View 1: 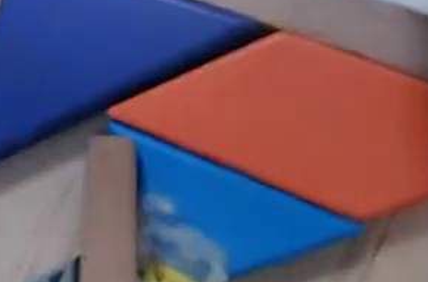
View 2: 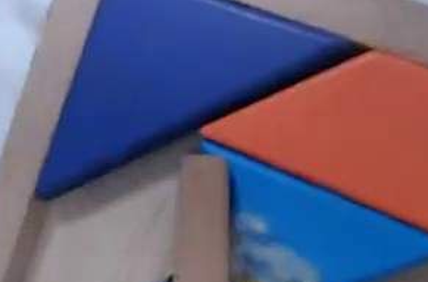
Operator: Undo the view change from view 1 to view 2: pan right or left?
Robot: right
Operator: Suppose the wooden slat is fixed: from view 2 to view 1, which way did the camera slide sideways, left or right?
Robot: right
